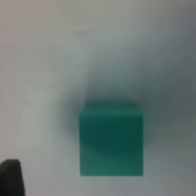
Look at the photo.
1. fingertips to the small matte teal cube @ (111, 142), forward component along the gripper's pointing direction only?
The small matte teal cube @ (111, 142): 3 cm.
